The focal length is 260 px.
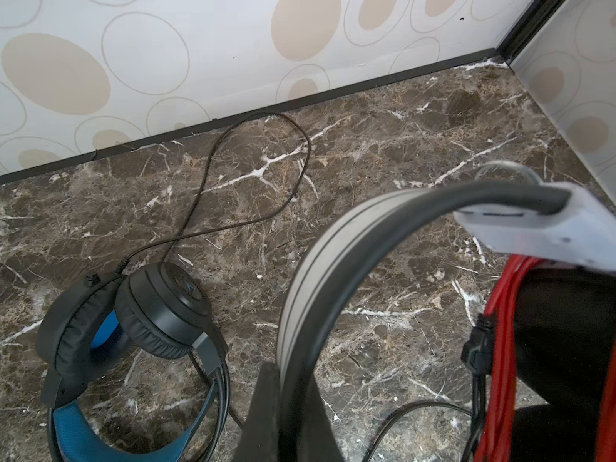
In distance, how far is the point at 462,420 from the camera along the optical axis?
0.316 metres

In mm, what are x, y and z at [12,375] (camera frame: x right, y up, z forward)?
(-352, -161, 275)

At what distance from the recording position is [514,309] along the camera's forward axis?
14.4 cm

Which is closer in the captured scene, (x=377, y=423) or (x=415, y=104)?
(x=377, y=423)

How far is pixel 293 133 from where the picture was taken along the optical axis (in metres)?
0.421

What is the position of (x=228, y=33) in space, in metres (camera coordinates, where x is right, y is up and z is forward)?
(-0.108, 0.249, 0.339)

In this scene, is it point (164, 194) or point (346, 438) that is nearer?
point (346, 438)

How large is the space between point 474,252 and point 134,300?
0.423 metres

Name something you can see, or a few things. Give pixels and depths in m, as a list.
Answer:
- black headphones (158,308): 0.225 m

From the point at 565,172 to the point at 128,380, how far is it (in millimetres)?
679

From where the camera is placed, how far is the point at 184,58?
342 millimetres

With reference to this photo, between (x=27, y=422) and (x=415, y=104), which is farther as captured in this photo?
(x=415, y=104)

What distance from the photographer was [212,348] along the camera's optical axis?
0.257 m

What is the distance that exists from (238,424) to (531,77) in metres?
0.752

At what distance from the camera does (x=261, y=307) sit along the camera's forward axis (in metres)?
0.330

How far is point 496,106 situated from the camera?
1.560ft

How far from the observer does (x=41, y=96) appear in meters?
0.306

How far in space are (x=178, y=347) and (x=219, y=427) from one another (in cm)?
10.5
